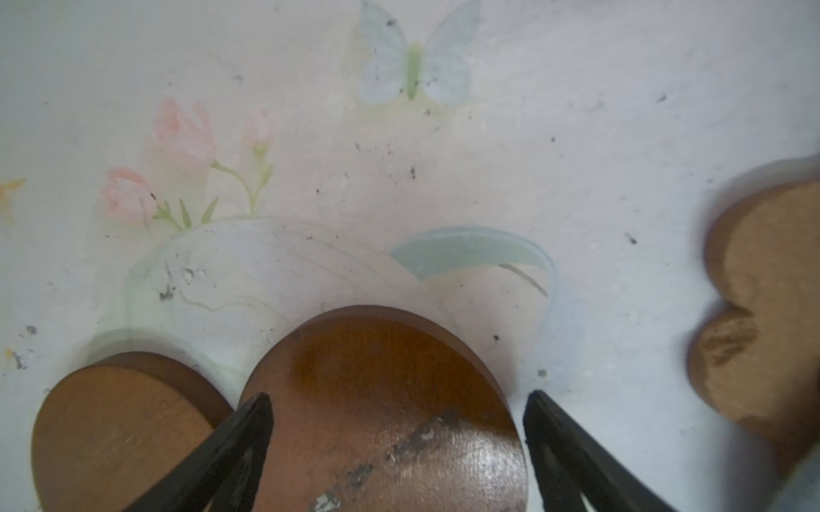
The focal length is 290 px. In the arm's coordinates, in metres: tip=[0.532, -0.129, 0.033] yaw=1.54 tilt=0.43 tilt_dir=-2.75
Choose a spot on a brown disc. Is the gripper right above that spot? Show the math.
Brown disc: pixel (382, 442)
Spot straight below the gripper: (399, 404)
Offset right in the image ≈ -0.007 m
Offset up in the image ≈ -0.014 m
Image right, in the arm's axes = (cos(yaw), sin(yaw)) = (cos(1.54), sin(1.54)) = (0.031, 1.000)
Image up, in the arm's axes = (-sin(yaw), cos(yaw)) = (-1.000, 0.031)
Move = offset right * image right + offset up * image up = -0.007 * (0.031, 1.000) + (-0.014) * (-1.000, 0.031) = (0.014, -0.007) m
New position = tip + move = (0.532, -0.129) + (0.014, -0.007) = (0.546, -0.136) m
Distance to move = sqrt(0.014^2 + (-0.007)^2) = 0.016 m
Lined up (within 0.02 m)? 0.016 < 0.02, so yes
